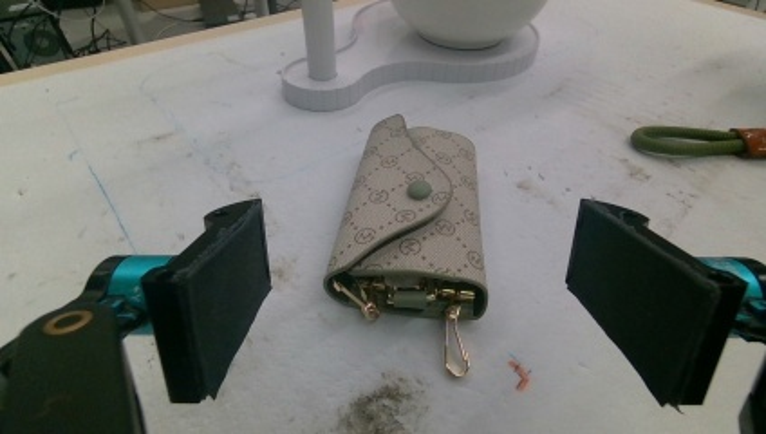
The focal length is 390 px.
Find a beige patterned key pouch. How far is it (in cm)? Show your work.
Position in the image: (405, 268)
Opposite edges: (342, 220), (484, 262)
Apparent span = √((484 - 342)² + (262 - 220)²) = 148 px
True span ≈ 6.1 cm
Distance from the camera = focal length × true span / apparent span = 390 × 6.1 / 148 = 16.1 cm
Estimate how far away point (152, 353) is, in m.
0.141
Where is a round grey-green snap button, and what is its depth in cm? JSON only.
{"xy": [418, 188], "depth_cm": 17.1}
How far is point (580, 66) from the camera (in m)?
0.345
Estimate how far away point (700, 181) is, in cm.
23.5
